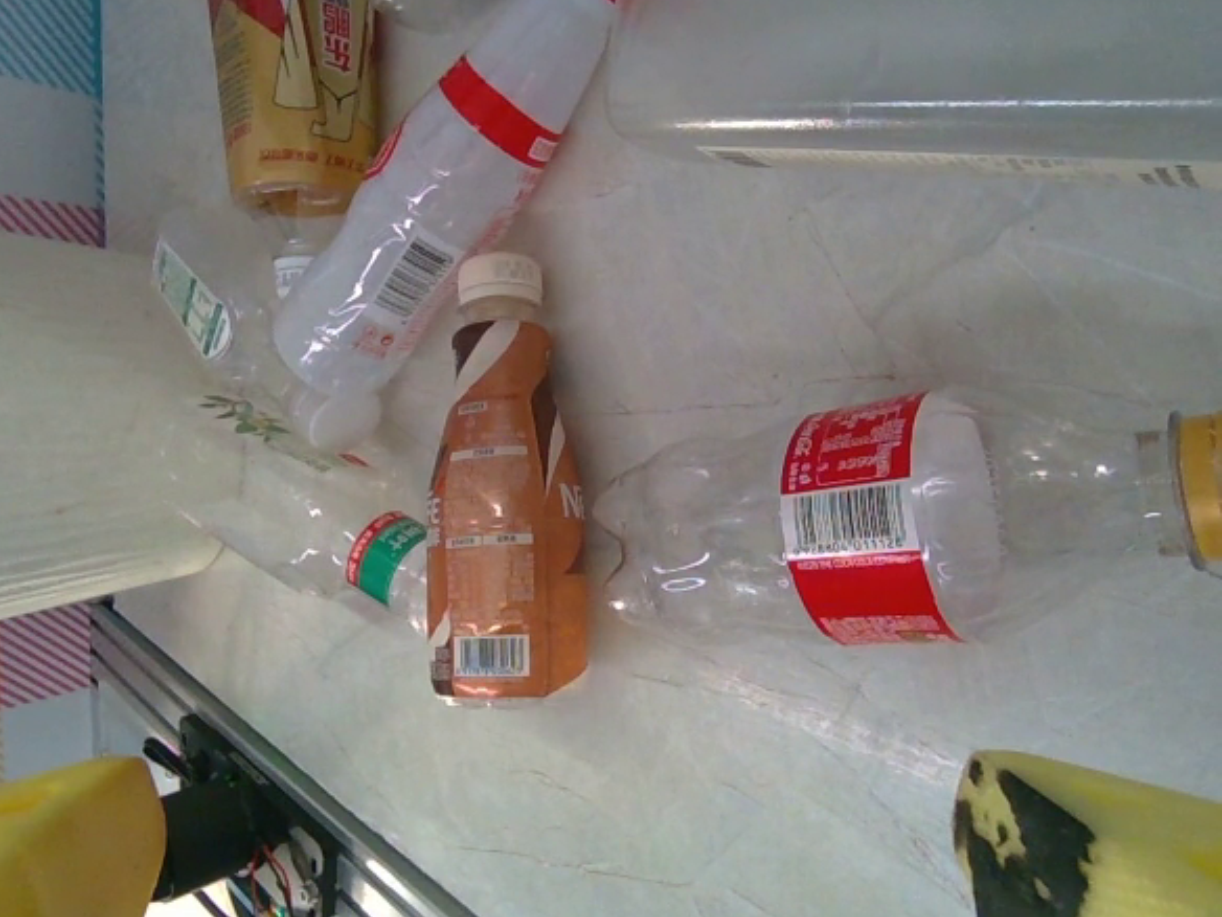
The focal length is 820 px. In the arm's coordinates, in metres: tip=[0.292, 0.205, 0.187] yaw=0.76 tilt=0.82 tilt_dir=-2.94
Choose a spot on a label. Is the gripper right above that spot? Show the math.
Label: at (856, 518)
Spot straight below the gripper: (918, 617)
Error right in the picture ≈ -0.011 m
Error up in the picture ≈ 0.022 m
Picture right, in the arm's axes = (cos(yaw), sin(yaw)) = (cos(0.76), sin(0.76)) = (0.725, 0.689)
Picture up, in the arm's axes = (-sin(yaw), cos(yaw)) = (-0.689, 0.725)
Move = error right · picture right + error up · picture up = -0.011 · (0.725, 0.689) + 0.022 · (-0.689, 0.725) = (-0.023, 0.008) m
New position = tip + move = (0.292, 0.205) + (-0.023, 0.008) = (0.269, 0.213) m
Length of the move = √((-0.023)² + 0.008²) = 0.024 m
Lined up (within 0.02 m)? 0.024 ≥ 0.02, so no
